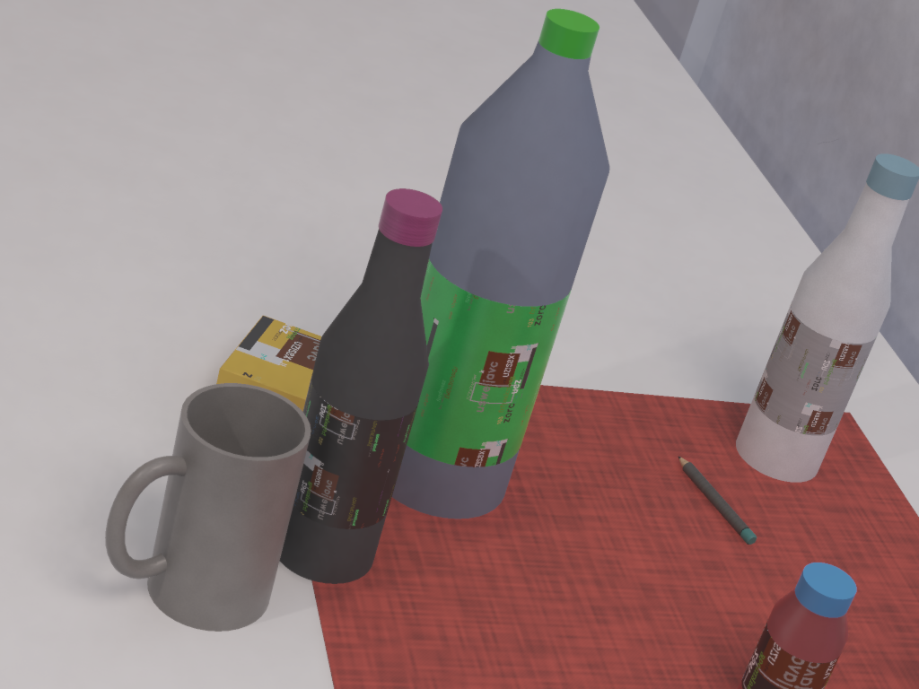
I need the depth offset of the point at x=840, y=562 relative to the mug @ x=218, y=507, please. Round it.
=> about 24 centimeters
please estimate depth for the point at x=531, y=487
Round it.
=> about 112 centimeters
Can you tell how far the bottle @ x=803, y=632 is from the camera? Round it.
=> about 94 centimeters
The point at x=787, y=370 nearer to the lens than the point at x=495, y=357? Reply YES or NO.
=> NO
